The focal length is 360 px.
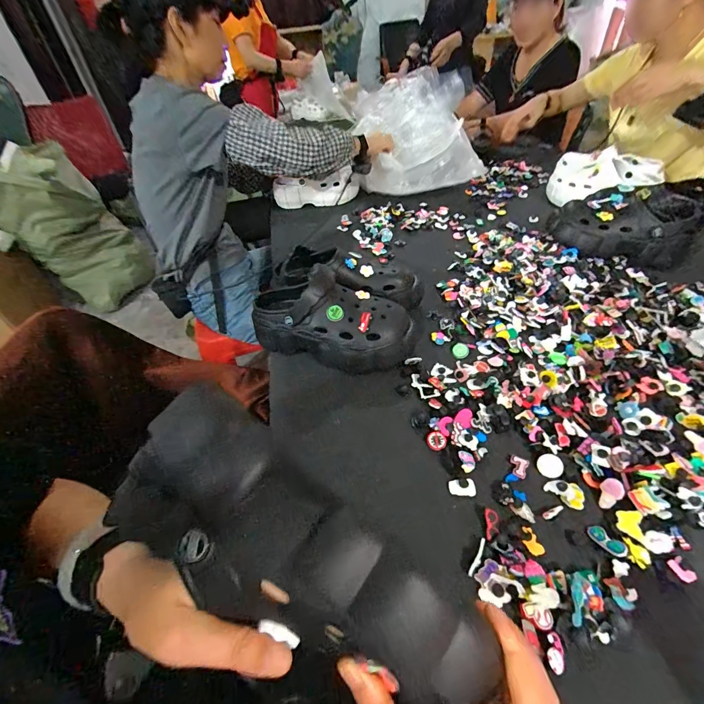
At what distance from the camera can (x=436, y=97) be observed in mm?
1058

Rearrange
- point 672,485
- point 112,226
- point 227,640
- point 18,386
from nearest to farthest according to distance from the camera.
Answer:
point 227,640, point 672,485, point 18,386, point 112,226

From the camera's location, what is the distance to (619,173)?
85.0cm

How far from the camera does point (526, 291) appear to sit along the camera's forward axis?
2.162 feet

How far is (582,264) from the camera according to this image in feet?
2.265

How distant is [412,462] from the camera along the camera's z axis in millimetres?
459

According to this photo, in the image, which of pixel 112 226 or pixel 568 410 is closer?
pixel 568 410

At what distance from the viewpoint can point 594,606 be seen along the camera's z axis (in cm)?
33.3

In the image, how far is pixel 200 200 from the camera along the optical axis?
2.942 feet

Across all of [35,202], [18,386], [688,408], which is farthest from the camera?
[35,202]

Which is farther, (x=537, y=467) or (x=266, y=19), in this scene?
(x=266, y=19)

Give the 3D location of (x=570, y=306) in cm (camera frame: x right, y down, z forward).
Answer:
(37.6, -7.8, 61.9)

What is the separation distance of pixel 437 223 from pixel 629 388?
0.581 metres

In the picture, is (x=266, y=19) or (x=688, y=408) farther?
(x=266, y=19)

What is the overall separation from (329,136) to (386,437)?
69.5 centimetres

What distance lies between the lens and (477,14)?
1.672 metres

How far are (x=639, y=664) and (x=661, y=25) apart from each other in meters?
1.316

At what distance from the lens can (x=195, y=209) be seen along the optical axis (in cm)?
91.4

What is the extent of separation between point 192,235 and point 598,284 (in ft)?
3.077

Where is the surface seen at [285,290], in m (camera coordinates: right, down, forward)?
(-0.116, -0.109, 0.635)

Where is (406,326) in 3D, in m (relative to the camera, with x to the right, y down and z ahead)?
(0.087, -0.041, 0.571)

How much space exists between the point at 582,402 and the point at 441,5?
2.461 metres

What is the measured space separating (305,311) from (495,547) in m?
0.392
